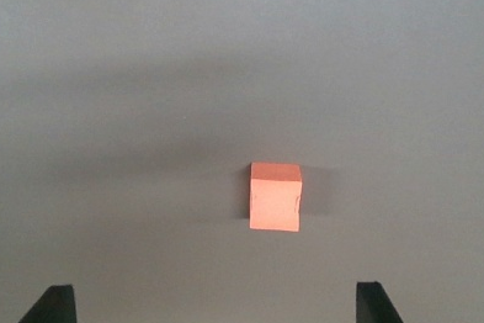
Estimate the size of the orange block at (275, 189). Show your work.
Actual size ≈ 8.3 cm
Opposite edges: (275, 163), (275, 229)
Size in pixels = 229 - 163 = 66 px
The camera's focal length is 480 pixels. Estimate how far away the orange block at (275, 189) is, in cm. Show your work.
Depth = focal length × actual size / size in pixels = 480 × 8.3 / 66 = 60.4 cm
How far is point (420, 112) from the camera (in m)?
0.592
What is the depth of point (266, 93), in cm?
59.2
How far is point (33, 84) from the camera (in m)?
0.597
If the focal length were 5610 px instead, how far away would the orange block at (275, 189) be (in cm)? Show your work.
Depth = focal length × actual size / size in pixels = 5610 × 8.3 / 66 = 705.5 cm
